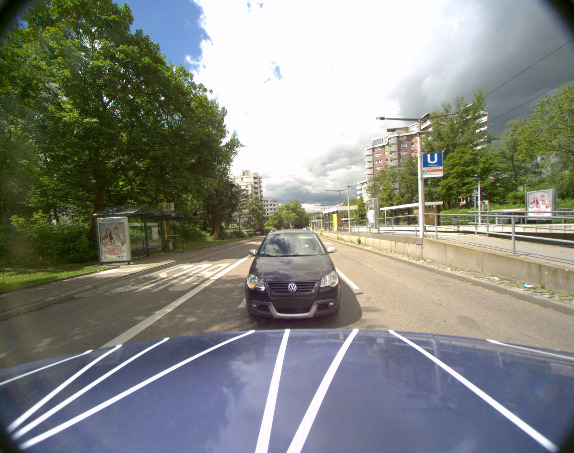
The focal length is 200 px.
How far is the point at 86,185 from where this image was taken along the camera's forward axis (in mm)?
10209

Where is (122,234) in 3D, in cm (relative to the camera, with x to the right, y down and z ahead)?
(-741, 24, 900)

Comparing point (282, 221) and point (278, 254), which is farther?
point (282, 221)

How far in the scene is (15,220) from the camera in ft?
44.6

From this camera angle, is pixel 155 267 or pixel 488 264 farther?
pixel 155 267

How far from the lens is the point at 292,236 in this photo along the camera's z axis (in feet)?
16.1

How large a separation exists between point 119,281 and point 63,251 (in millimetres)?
8175

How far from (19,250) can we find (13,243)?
28.6 inches

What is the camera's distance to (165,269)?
28.5ft

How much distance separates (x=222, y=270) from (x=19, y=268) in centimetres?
942

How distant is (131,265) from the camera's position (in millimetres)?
9945

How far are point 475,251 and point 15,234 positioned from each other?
838 inches

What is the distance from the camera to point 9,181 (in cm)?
570

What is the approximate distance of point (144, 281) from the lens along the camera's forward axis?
23.4 ft

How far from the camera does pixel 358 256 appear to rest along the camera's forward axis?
34.9 feet

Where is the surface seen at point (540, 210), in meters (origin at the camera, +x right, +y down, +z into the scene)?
(16.14, -1.14, 12.92)

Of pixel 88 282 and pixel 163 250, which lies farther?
pixel 163 250

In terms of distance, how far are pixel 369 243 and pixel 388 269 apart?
567 cm

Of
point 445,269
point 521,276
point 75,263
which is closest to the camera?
point 521,276

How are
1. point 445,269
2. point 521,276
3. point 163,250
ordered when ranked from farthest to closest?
point 163,250
point 445,269
point 521,276

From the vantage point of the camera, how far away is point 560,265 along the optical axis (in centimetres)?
426

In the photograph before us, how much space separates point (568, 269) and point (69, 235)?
20.3m

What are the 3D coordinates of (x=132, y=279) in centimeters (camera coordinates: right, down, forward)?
(-538, 176, 697)
